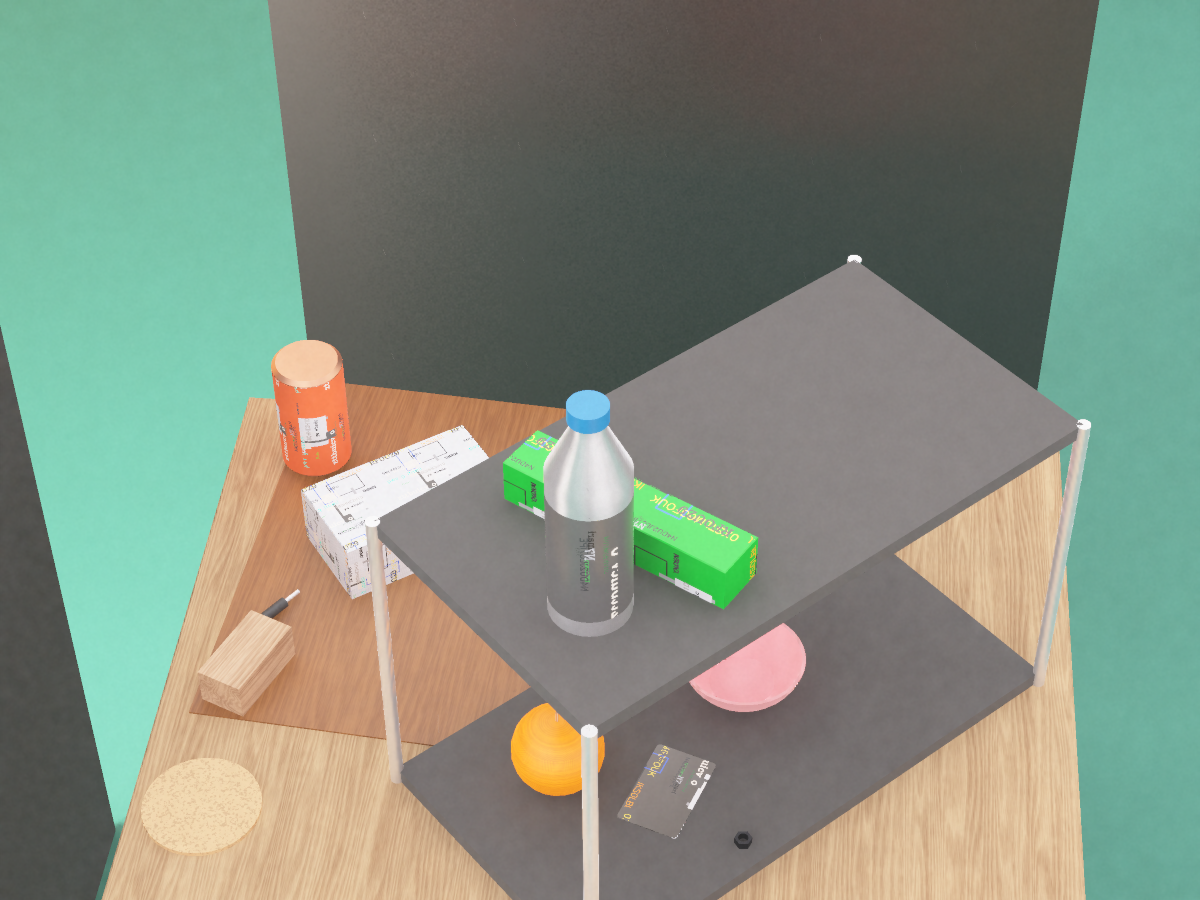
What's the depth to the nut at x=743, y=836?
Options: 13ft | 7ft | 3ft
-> 7ft
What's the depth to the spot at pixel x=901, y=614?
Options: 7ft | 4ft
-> 7ft
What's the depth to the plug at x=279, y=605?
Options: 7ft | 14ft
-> 7ft
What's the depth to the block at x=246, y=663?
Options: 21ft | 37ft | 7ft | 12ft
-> 7ft
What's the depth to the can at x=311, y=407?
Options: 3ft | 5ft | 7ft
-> 7ft
